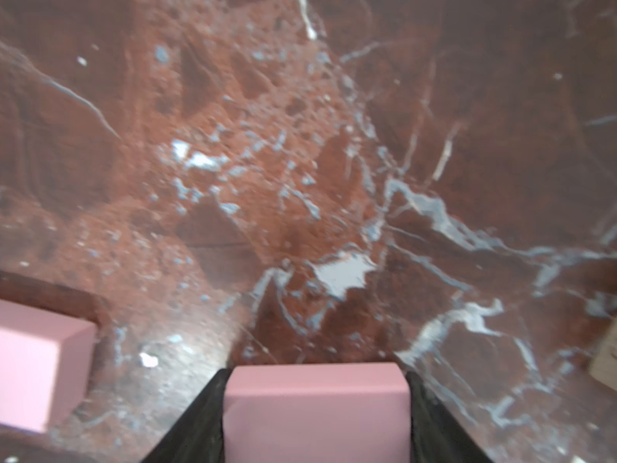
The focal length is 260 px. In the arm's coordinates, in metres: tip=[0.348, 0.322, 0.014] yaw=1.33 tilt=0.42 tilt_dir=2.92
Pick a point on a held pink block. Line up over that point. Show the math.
Held pink block: at (316, 409)
Where the gripper would land: (311, 382)
Gap right in the picture ≈ 0.002 m
Gap up in the picture ≈ 0.000 m
Picture right, in the arm's axes = (cos(yaw), sin(yaw)) = (cos(1.33), sin(1.33)) = (0.238, 0.971)
Picture up, in the arm's axes = (-sin(yaw), cos(yaw)) = (-0.971, 0.238)
Move = gap right × picture right + gap up × picture up = 0.002 × (0.238, 0.971) + 0.000 × (-0.971, 0.238) = (0.000, 0.002) m
New position = tip + move = (0.348, 0.322) + (0.000, 0.002) = (0.348, 0.324) m
Length of the move = √(0.000² + 0.002²) = 0.002 m
Lined up before the move (within 0.02 m)? 0.002 < 0.02, so yes
